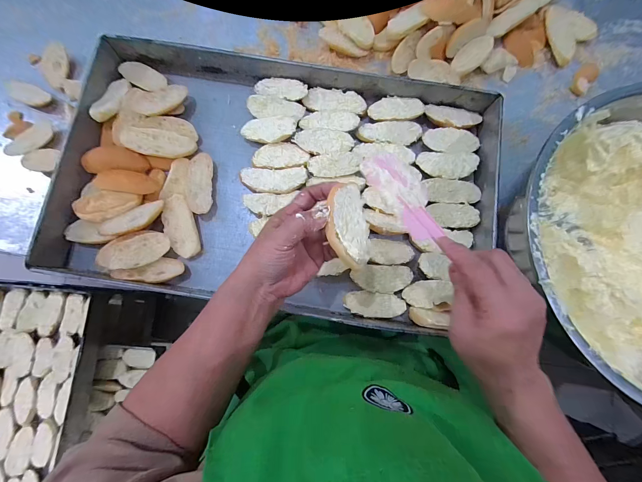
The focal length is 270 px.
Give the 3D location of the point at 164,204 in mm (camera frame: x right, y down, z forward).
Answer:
(-231, -54, 405)

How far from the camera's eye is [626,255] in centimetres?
40.7

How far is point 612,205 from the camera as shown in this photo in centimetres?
40.5

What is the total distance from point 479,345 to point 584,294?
0.843 feet

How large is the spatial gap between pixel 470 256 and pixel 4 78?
0.757 metres

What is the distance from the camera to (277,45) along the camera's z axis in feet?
1.569

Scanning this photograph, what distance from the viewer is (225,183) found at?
435 millimetres

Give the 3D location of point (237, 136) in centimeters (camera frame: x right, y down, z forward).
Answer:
(-13.7, -17.0, 44.8)

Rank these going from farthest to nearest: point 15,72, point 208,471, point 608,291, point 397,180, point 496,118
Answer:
point 15,72, point 496,118, point 608,291, point 397,180, point 208,471

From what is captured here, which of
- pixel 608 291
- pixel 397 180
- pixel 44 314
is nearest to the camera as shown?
pixel 397 180

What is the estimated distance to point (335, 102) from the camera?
17.52 inches

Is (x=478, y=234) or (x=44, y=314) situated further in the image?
(x=44, y=314)

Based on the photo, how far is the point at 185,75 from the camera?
457mm

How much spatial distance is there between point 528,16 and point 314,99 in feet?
1.300

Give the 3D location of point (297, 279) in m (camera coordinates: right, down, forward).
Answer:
(-0.024, 0.040, 0.284)

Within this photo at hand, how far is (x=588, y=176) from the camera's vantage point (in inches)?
15.78

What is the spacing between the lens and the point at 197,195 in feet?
1.337

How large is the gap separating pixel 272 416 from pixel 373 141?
1.280 feet

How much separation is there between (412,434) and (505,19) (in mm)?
649

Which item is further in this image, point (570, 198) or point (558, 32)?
point (558, 32)

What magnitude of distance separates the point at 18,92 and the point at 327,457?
2.285 feet

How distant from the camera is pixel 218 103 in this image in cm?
45.5

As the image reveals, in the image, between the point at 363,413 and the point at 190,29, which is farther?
the point at 190,29
